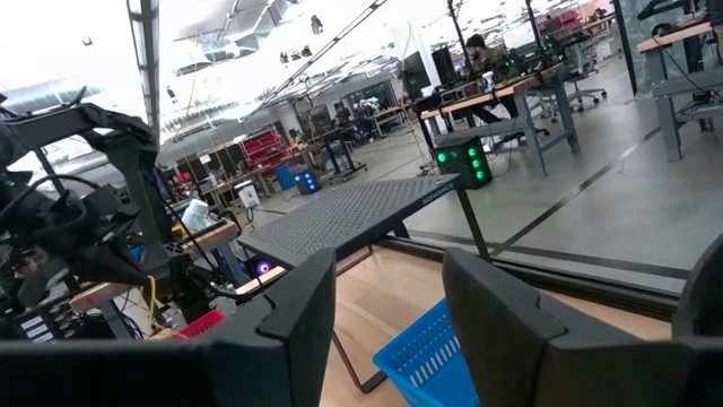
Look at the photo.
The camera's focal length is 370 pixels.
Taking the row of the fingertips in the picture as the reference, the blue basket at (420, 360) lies below it.
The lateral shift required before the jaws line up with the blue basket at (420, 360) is 4.8 cm to the right.
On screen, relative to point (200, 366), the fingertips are higher.
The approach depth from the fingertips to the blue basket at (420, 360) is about 18.3 cm.
